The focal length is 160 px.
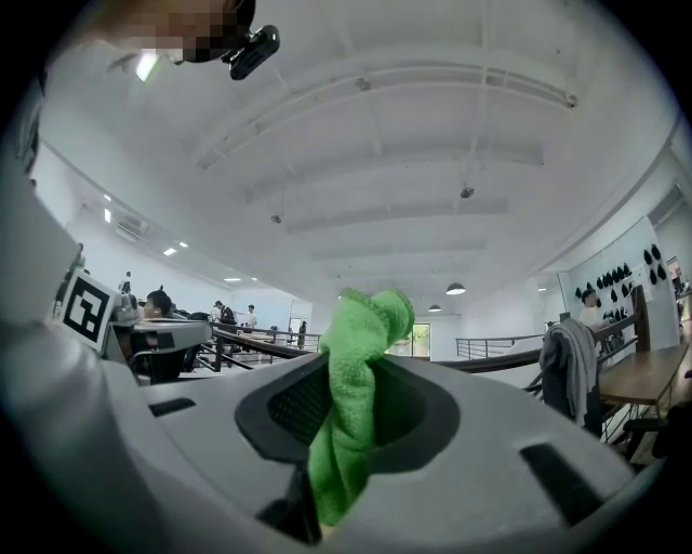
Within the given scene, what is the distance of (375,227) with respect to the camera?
3.682 meters

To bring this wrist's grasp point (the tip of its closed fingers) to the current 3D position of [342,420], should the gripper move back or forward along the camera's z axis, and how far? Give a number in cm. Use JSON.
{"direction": "back", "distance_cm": 2.4}

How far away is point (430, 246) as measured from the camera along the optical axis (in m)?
3.952

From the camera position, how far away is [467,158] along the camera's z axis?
6.113 feet

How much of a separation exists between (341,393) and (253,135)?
2864mm

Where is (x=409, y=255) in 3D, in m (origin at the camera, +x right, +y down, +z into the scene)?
(1.746, -0.444, 4.382)

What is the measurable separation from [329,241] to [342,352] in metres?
4.365

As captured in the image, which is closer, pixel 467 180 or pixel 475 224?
pixel 467 180

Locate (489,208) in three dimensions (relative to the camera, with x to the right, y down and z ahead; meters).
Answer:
(2.953, -1.318, 2.608)

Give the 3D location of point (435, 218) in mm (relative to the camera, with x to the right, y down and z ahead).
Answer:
(1880, -1146, 3129)

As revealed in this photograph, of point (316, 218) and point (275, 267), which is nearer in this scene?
point (316, 218)

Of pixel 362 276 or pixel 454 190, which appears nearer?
pixel 454 190

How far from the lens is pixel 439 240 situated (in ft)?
12.181

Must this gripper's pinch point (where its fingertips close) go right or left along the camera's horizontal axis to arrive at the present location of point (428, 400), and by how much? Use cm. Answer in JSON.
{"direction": "right", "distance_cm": 3.9}

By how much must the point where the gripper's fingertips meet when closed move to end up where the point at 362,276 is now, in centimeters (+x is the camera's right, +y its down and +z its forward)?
(55.7, 11.4, 555.8)

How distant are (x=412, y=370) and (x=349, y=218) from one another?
3.656m

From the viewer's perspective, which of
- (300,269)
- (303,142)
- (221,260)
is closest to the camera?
(303,142)

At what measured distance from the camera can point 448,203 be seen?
279.1cm

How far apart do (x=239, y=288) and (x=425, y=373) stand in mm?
7193

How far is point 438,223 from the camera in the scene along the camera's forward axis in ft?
10.660

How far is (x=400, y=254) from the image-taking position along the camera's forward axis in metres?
4.375

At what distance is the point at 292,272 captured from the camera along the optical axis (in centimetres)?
477.1

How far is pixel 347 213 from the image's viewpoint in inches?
135.69

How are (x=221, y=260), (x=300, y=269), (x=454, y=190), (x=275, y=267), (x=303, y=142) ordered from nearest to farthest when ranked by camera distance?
(x=303, y=142) < (x=454, y=190) < (x=221, y=260) < (x=275, y=267) < (x=300, y=269)

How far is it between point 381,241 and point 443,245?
1.657 meters

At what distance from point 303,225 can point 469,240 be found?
421.3 centimetres

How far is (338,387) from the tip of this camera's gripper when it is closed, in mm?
28
